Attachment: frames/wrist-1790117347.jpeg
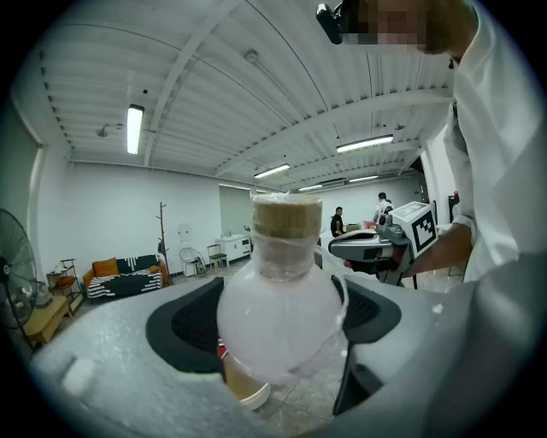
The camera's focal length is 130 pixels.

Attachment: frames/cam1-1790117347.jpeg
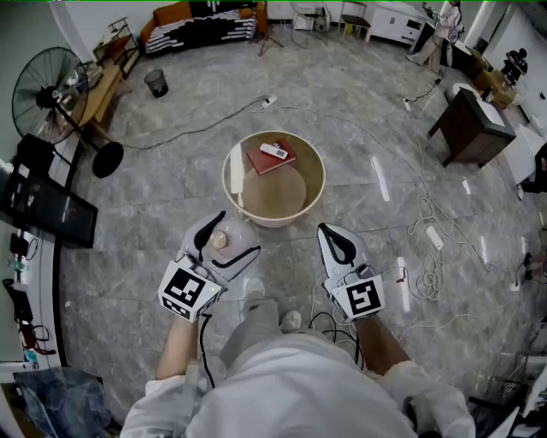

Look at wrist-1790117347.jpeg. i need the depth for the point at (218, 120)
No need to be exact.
about 1.7m

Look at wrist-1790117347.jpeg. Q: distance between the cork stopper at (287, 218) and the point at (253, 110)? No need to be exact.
about 2.3m

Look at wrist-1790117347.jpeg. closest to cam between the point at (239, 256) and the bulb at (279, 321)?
the bulb at (279, 321)

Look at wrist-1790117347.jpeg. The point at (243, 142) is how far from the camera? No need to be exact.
about 2.5m

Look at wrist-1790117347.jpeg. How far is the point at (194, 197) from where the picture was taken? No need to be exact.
about 3.3m

